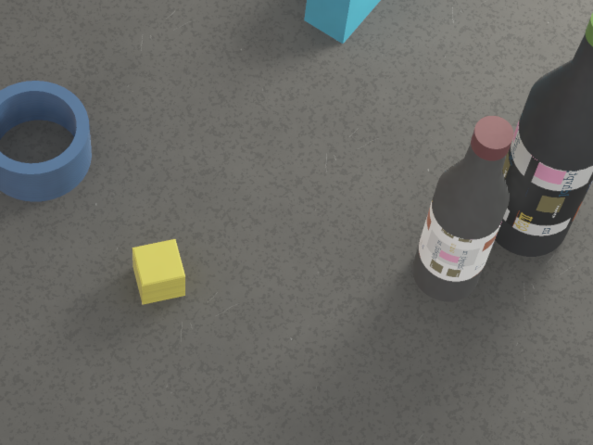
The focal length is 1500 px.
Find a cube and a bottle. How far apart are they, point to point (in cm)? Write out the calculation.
Cube: at (158, 272), depth ≈ 127.6 cm
Bottle: at (465, 215), depth ≈ 119.9 cm
Gap across the image ≈ 25.6 cm
Depth gap = 127.6 − 119.9 = 7.7 cm
Total distance = √(gap across the image² + depth gap²) = √(25.6² + 7.7²) = 26.7 cm
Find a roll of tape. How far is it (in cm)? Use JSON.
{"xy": [57, 169], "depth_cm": 130.7}
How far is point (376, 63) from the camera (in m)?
1.444
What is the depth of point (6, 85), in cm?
140.1
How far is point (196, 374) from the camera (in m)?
1.274
